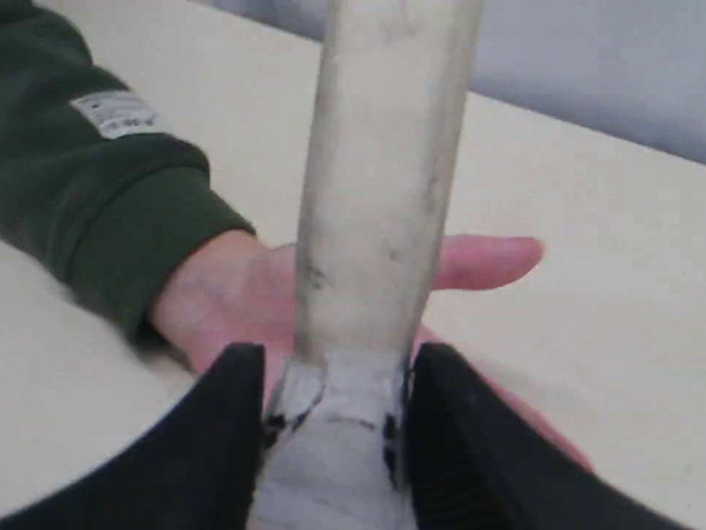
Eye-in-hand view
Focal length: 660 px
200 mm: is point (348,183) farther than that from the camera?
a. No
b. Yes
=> a.
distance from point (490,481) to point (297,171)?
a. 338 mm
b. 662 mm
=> a.
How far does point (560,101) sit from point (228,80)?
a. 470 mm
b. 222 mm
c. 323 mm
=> b.
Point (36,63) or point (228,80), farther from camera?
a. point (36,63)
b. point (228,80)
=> b.
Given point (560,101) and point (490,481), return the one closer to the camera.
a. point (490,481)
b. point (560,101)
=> a.
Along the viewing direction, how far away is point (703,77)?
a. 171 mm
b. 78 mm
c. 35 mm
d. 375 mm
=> d.
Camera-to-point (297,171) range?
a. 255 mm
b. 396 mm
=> b.
